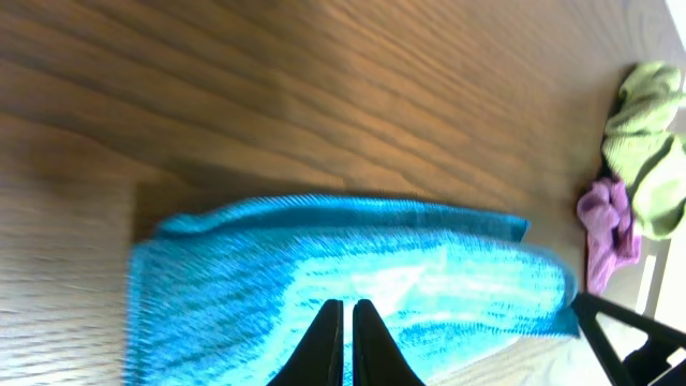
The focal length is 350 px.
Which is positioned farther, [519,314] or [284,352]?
[519,314]

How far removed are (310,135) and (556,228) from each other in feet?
1.154

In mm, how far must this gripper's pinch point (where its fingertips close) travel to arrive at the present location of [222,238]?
69

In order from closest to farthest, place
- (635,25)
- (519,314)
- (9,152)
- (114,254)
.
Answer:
(9,152) → (114,254) → (519,314) → (635,25)

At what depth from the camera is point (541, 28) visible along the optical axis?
0.977 ft

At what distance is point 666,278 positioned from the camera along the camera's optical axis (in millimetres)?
942

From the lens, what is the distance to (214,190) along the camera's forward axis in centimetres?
14.2

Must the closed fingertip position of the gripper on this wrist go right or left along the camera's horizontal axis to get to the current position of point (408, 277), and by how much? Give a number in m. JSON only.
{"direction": "right", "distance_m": 0.038}

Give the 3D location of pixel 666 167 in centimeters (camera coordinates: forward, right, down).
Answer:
(41.5, 38.6, -3.1)

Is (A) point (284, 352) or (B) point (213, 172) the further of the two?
(A) point (284, 352)

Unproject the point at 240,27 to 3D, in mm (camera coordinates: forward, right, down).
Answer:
(139, -42, -67)

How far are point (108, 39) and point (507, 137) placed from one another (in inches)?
10.86

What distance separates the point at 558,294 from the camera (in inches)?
10.37

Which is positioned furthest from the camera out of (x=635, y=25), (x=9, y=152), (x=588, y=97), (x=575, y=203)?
(x=635, y=25)

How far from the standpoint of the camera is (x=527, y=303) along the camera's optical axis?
0.258m

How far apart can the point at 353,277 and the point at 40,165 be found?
13.4cm

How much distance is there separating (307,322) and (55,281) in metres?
0.102

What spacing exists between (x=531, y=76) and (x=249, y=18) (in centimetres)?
25.7

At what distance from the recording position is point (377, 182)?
20.1cm

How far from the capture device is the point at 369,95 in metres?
0.187

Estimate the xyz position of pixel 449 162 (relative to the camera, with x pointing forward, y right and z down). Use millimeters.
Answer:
(242, 72, -22)

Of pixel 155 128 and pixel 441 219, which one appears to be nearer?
pixel 155 128

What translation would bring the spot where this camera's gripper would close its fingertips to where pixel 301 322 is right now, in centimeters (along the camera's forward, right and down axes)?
(7.3, -2.0, 2.9)

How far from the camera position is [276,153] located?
6.20 inches

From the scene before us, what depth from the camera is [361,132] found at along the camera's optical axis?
0.187 m

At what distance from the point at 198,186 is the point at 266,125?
38mm

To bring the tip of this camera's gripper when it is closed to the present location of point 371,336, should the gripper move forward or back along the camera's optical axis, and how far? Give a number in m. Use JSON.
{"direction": "back", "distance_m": 0.025}
